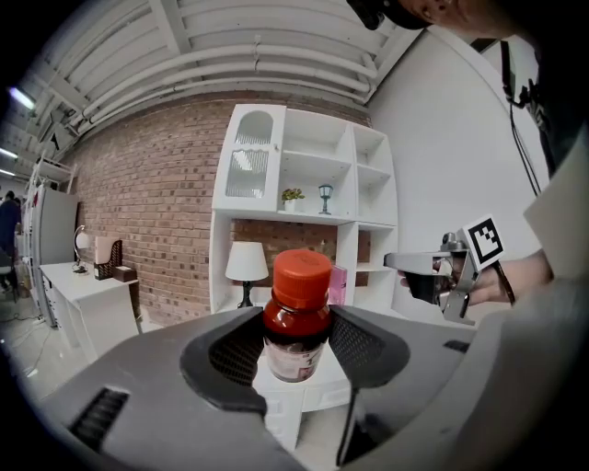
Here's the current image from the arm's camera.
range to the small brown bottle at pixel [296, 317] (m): 0.08
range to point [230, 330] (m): 0.06
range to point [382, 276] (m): 0.79
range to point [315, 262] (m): 0.08
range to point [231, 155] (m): 0.59
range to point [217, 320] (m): 0.07
